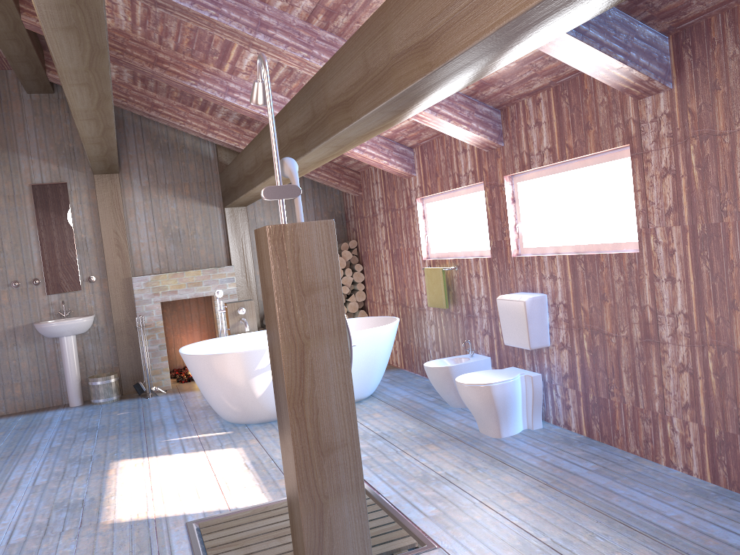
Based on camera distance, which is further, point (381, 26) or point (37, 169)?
point (37, 169)

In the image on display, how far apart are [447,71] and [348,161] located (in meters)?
4.77

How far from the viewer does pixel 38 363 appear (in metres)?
6.93

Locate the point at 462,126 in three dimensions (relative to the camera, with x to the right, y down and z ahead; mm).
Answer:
(644, -1045, 4447)

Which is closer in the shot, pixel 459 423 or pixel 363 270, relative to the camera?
pixel 459 423

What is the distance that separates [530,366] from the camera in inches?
180

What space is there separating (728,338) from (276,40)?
120 inches

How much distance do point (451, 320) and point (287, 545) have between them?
303 centimetres

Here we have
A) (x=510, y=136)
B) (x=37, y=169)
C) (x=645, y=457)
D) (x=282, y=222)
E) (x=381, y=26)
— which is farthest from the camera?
(x=37, y=169)

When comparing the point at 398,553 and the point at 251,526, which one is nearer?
the point at 398,553

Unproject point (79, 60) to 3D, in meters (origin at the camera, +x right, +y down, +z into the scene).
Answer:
(-1.47, -1.10, 3.26)

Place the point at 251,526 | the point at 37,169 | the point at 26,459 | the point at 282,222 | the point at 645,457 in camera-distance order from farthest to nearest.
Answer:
1. the point at 37,169
2. the point at 26,459
3. the point at 645,457
4. the point at 251,526
5. the point at 282,222

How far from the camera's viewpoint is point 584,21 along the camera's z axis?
77.4 inches

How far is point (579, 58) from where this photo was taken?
3.08 m

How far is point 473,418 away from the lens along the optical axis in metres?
4.77

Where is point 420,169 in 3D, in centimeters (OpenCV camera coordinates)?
(46, -99, 590)

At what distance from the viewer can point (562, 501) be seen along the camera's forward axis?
3.18m

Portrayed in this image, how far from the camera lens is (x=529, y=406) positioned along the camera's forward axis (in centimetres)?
433

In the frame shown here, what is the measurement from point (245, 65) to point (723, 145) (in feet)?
11.8

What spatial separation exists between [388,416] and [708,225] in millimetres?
2847

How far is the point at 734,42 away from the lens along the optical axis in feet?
9.11

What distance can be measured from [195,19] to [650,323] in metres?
3.21

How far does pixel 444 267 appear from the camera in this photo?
5.52 meters
